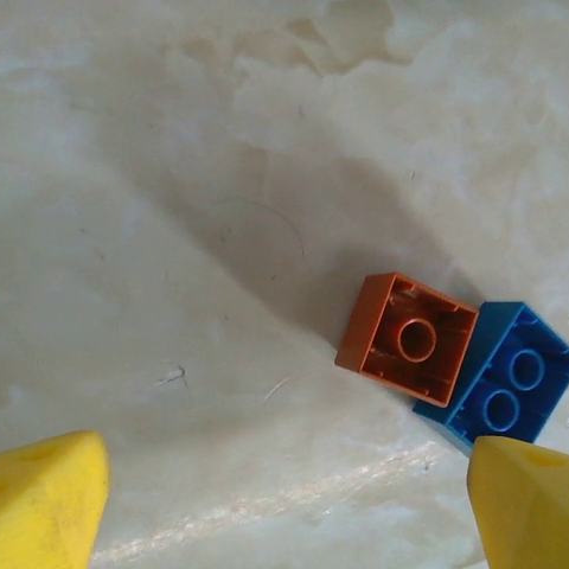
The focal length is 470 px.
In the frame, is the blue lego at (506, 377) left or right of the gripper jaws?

right

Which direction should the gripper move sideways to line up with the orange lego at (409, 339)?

right

